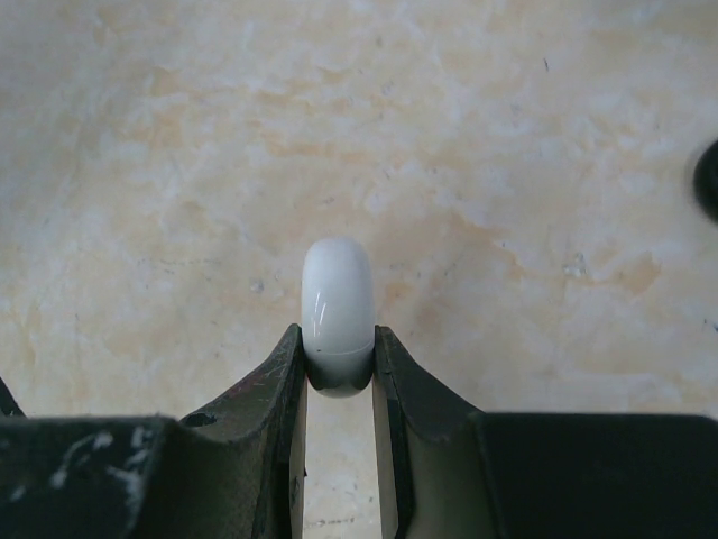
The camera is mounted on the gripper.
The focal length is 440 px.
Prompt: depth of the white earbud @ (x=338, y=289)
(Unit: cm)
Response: 12.0 centimetres

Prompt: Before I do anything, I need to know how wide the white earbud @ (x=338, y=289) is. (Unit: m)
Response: 0.020 metres

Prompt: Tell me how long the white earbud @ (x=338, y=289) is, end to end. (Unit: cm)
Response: 4.6 centimetres

